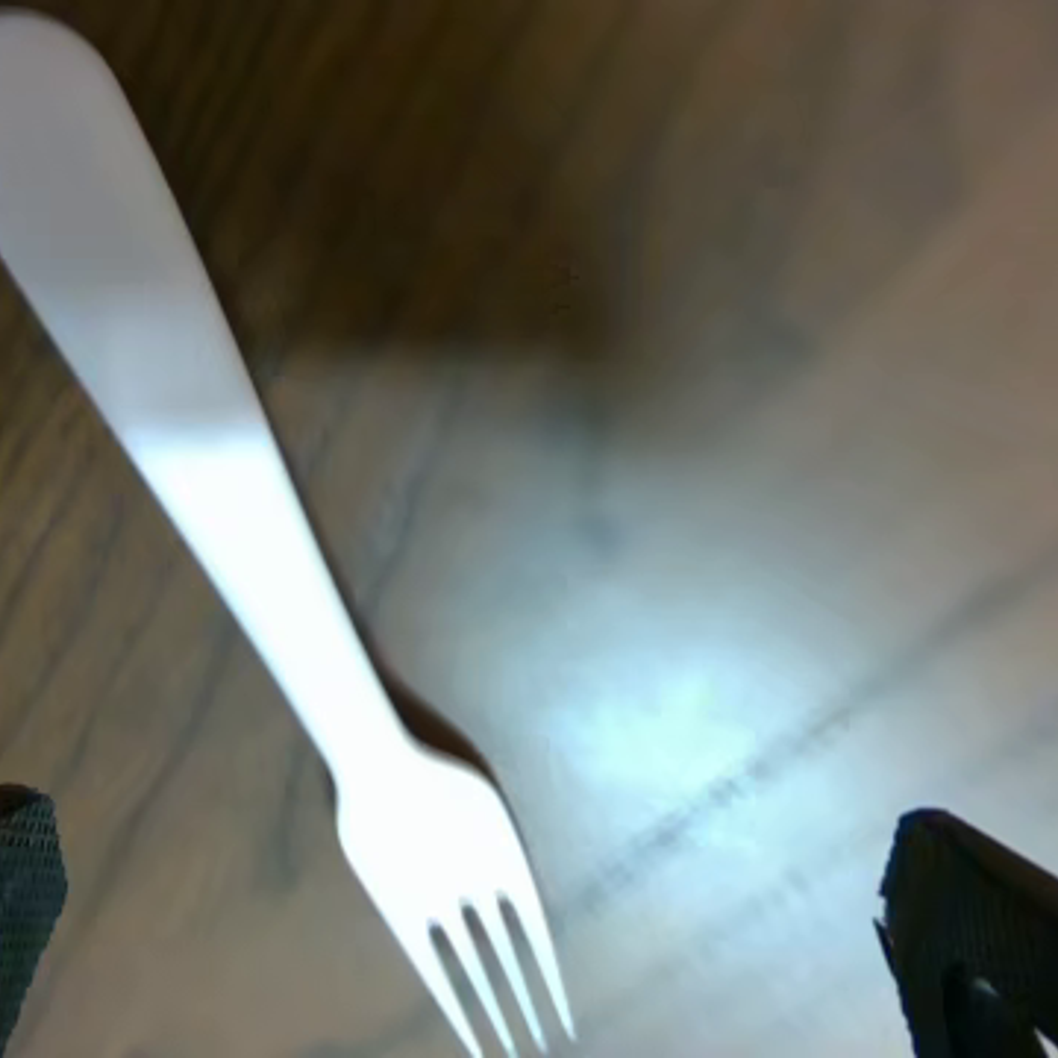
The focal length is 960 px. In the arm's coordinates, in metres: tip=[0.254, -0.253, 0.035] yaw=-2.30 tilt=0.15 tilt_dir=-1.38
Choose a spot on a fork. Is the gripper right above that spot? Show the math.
Fork: pixel (33, 121)
Spot straight below the gripper: (436, 664)
Offset right in the picture ≈ -0.048 m
Offset up in the picture ≈ 0.074 m
Picture right, in the arm's axes = (cos(yaw), sin(yaw)) = (cos(-2.30), sin(-2.30)) = (-0.666, -0.746)
Picture up, in the arm's axes = (-sin(yaw), cos(yaw)) = (0.746, -0.666)
Move = offset right × picture right + offset up × picture up = -0.048 × (-0.666, -0.746) + 0.074 × (0.746, -0.666) = (0.087, -0.013) m
Goal = tip + move = (0.254, -0.253) + (0.087, -0.013) = (0.341, -0.266) m
Distance to move = √(0.087² + (-0.013)²) = 0.088 m
Lined up (within 0.02 m)? 0.088 ≥ 0.02, so no
